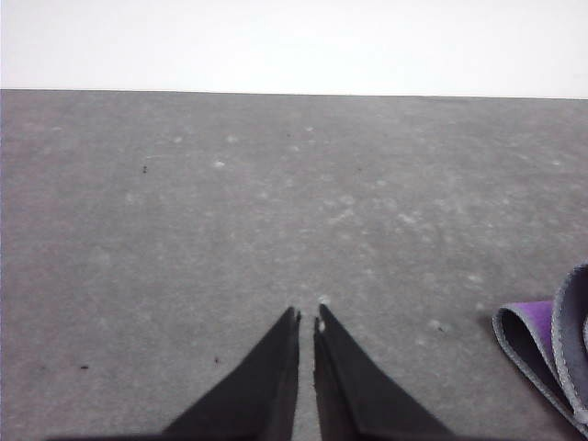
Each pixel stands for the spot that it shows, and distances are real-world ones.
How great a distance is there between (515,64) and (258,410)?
861mm

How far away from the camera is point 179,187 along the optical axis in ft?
1.38

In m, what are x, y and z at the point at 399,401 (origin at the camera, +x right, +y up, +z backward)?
(0.017, -0.034, -0.078)

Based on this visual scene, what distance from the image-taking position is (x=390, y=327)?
28.4 cm

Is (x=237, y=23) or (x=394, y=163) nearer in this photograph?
(x=394, y=163)

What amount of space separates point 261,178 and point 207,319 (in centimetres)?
20.7

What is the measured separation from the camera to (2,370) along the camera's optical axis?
23.2 centimetres

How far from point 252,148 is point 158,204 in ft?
0.53

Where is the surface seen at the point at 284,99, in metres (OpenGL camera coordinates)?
(-0.036, 0.200, -0.695)

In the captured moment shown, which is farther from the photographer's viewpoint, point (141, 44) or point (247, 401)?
point (141, 44)

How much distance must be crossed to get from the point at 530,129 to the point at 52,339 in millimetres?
686

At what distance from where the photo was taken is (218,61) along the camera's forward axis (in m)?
0.67

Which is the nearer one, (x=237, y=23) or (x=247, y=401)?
(x=247, y=401)

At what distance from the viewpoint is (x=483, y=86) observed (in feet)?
2.57

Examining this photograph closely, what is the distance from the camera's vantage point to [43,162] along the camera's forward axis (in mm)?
441

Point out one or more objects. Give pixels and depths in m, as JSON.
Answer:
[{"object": "clothes", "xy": [551, 344], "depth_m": 0.248}]

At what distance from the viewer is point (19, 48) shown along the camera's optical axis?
23.87 inches

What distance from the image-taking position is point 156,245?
13.33 inches
